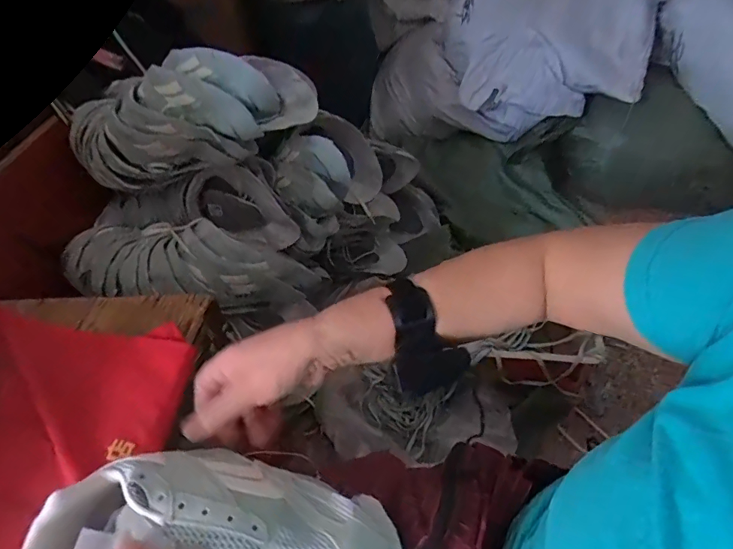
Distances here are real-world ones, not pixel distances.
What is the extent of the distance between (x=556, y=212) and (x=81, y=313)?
1102 millimetres

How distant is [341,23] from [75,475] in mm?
1224

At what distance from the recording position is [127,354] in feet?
1.60

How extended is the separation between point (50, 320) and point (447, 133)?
101.2cm

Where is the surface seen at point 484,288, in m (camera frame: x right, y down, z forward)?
(0.104, 0.012, 0.399)

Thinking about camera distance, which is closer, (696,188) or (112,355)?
(112,355)

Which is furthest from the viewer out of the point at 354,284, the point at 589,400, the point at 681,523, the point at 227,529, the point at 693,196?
the point at 693,196

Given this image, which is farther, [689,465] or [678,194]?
[678,194]

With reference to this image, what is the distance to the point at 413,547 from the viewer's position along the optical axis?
0.33m

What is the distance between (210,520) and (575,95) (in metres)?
1.08

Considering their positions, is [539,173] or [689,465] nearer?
[689,465]

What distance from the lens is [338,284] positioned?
3.542ft

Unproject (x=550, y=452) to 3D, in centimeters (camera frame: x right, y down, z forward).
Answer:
(31.9, 30.9, 78.9)

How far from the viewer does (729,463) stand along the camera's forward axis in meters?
0.19

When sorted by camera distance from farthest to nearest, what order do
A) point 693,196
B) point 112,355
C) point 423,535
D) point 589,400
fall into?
point 693,196, point 589,400, point 112,355, point 423,535

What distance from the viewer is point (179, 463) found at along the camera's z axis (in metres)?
0.34

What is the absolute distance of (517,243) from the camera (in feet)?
1.30

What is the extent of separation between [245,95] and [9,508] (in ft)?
1.83

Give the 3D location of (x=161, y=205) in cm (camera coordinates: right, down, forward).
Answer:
(-38.0, -12.7, 84.1)

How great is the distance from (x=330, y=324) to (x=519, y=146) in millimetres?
991

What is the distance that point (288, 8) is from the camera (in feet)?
4.10

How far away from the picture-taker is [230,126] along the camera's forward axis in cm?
68.7

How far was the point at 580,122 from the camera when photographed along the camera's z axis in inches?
42.60
